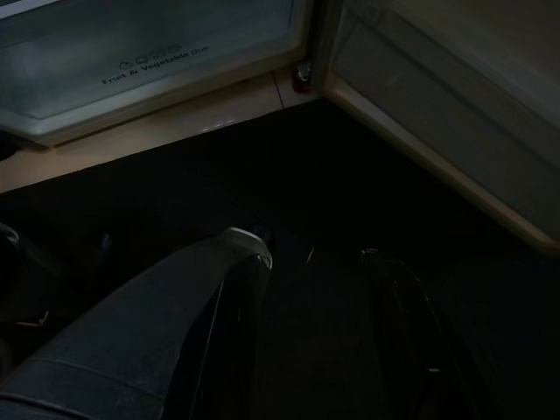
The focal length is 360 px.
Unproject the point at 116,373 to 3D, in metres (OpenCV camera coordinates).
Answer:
(-0.042, 0.043, 0.091)

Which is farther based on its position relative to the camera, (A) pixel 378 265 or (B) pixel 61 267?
(B) pixel 61 267

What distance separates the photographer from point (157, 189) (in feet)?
2.02

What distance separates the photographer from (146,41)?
1.502ft

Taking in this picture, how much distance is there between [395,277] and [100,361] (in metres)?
0.08

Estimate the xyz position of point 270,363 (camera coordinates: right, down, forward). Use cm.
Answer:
(-1.7, 26.3, 59.4)

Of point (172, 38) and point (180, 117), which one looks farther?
point (180, 117)

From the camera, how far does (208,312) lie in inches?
3.10

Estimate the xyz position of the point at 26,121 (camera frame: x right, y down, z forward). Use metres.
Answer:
(-0.388, -0.131, 0.539)

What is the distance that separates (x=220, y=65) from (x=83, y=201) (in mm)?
327

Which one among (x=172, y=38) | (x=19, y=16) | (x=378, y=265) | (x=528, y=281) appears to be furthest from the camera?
(x=528, y=281)

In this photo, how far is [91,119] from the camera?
561 mm

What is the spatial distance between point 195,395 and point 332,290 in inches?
21.83

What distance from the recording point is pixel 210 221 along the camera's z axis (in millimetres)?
615

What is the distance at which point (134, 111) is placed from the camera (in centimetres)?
57.9

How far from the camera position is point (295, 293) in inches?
23.58

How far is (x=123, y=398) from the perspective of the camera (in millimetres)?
84

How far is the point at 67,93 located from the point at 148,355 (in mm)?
560

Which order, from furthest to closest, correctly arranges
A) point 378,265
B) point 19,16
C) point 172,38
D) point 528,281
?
point 528,281, point 172,38, point 19,16, point 378,265

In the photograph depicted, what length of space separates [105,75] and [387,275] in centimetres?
53.7

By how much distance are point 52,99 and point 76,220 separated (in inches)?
7.78

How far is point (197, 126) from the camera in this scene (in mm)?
620

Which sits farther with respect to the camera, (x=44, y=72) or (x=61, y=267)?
(x=61, y=267)
